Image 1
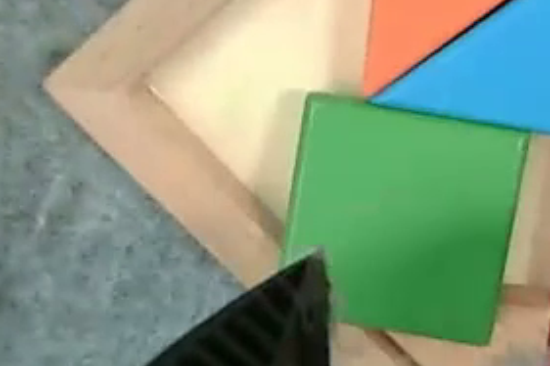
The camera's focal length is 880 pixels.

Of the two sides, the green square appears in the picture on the right.
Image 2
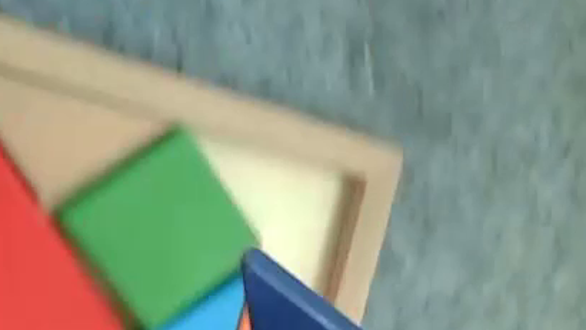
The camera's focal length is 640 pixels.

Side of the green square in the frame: left.
